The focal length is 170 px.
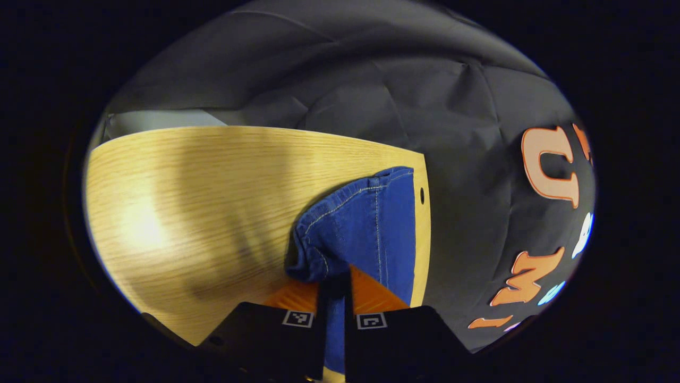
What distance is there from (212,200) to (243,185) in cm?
2.5

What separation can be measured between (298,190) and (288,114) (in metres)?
0.744

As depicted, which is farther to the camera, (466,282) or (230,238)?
(466,282)

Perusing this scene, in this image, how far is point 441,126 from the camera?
0.526m

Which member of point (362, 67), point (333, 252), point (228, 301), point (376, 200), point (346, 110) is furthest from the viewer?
point (346, 110)

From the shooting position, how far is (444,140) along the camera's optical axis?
541 millimetres

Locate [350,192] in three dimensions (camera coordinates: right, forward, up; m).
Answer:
(0.010, 0.172, 0.004)

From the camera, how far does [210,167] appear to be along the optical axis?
8.2 centimetres

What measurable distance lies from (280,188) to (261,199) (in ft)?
0.064

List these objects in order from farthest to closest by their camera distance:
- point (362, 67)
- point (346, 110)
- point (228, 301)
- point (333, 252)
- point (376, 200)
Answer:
point (346, 110)
point (362, 67)
point (376, 200)
point (333, 252)
point (228, 301)

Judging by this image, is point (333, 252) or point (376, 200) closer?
point (333, 252)

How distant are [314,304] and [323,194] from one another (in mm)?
108

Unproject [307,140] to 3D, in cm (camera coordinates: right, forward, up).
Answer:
(-3.2, 14.8, 5.9)

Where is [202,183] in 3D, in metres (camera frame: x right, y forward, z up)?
(-0.085, 0.078, 0.008)

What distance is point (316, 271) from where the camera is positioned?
0.112 m

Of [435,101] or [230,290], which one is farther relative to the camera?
[435,101]

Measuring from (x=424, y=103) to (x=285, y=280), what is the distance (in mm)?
722

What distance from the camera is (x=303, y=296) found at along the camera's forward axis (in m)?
0.085

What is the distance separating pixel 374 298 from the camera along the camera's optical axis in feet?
0.273

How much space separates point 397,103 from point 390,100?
34 mm

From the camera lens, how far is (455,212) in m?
0.563

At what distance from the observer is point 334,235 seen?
0.151 metres

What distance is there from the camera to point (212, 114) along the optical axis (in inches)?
24.35
